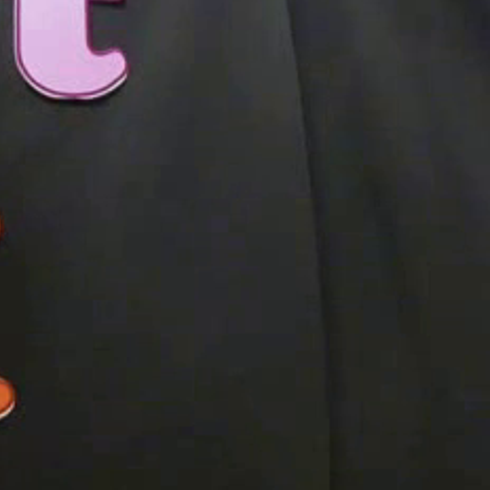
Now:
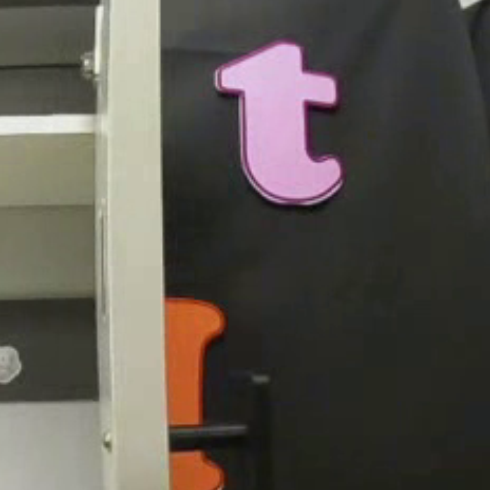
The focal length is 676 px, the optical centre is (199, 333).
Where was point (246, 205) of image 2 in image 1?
[20, 102]
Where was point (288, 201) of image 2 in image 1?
[66, 96]
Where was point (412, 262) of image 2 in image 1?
[204, 158]
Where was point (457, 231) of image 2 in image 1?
[253, 125]
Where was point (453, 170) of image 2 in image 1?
[248, 63]
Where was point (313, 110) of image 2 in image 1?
[96, 5]
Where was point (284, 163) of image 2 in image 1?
[61, 58]
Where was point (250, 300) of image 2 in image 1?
[27, 201]
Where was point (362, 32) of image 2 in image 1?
out of view
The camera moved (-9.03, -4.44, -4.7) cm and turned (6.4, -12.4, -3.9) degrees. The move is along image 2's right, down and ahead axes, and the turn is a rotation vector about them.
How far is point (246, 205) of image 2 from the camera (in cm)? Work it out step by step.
In image 1: (20, 102)
Lens distortion: too large to triangulate
Depth ~ 86.1 cm
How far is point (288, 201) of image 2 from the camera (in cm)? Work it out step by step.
In image 1: (66, 96)
Lens distortion: too large to triangulate
Depth ~ 87.5 cm
